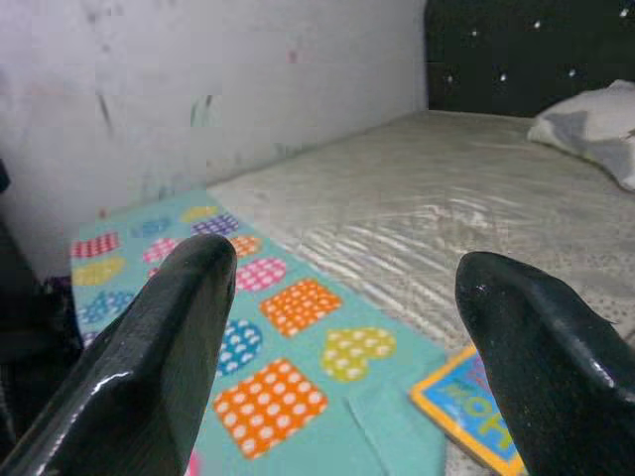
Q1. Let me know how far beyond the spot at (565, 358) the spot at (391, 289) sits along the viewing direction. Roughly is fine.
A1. The gap is 69 cm.

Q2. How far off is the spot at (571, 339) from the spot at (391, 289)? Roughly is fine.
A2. 70 cm

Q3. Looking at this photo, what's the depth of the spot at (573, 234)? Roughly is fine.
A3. 81 cm from the camera.

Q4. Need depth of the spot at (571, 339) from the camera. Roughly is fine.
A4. 6 cm or so.

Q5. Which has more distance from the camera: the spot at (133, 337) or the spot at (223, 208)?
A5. The spot at (223, 208) is deeper.

